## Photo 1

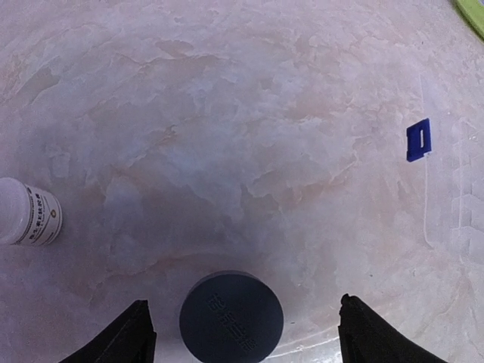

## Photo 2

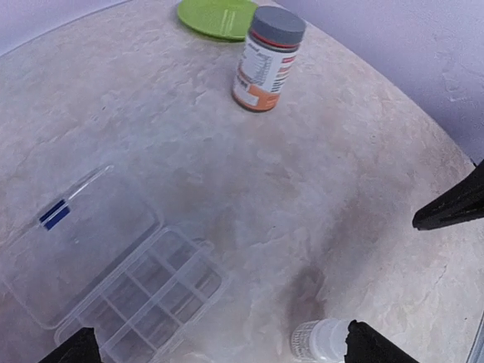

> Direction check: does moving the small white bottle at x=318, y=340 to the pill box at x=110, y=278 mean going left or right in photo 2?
Left
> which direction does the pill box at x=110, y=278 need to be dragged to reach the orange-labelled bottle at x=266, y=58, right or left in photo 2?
Right
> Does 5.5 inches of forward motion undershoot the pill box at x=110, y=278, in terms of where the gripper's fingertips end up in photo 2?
No
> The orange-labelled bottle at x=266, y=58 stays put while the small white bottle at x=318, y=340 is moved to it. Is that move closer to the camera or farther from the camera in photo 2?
Farther
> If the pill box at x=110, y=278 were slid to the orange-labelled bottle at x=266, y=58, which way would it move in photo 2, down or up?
Up
